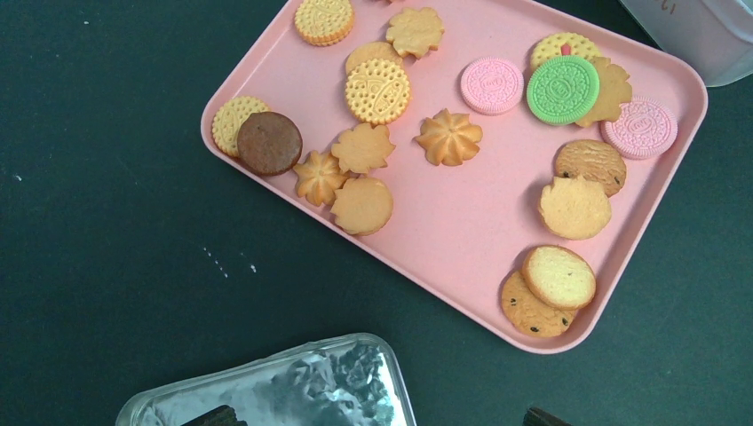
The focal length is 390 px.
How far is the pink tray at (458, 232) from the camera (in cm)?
27.7
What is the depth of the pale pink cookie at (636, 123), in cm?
24.3
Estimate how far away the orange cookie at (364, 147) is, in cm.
27.2
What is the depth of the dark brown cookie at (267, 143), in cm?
25.8
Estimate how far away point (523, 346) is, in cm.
22.1
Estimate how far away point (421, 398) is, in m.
0.23
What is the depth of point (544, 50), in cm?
27.2
